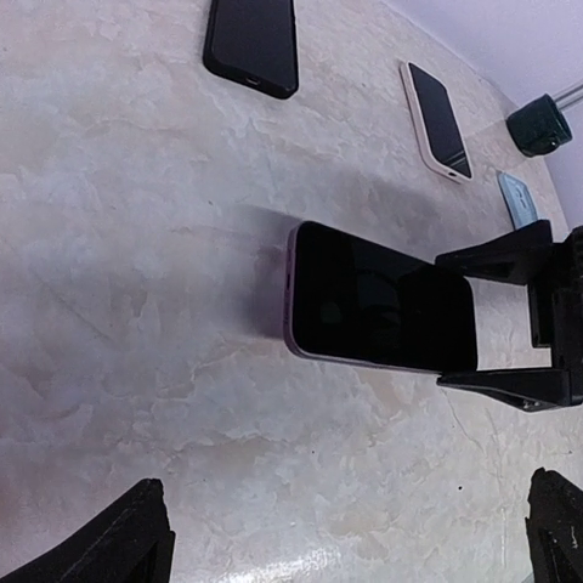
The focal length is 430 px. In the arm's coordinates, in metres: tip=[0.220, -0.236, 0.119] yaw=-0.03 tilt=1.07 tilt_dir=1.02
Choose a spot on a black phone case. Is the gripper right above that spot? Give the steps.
Black phone case: pixel (215, 67)
Where the gripper would land: (182, 482)
Gap right in the image ≈ -0.019 m, ignoring height (the point only appears right of the landing spot because of the viewpoint)
Gap up in the image ≈ 0.249 m
Image right, in the arm's axes = (cos(yaw), sin(yaw)) = (cos(-0.03), sin(-0.03)) = (1.000, -0.030)
Image up, in the arm's axes = (-sin(yaw), cos(yaw)) = (0.030, 1.000)
Move = gap right × image right + gap up × image up = -0.019 × (1.000, -0.030) + 0.249 × (0.030, 1.000) = (-0.012, 0.250) m
New position = tip + move = (0.220, -0.236) + (-0.012, 0.250) = (0.208, 0.014) m
Distance to move = √((-0.012)² + 0.250²) = 0.250 m
Lined up (within 0.02 m)? 0.250 ≥ 0.02, so no
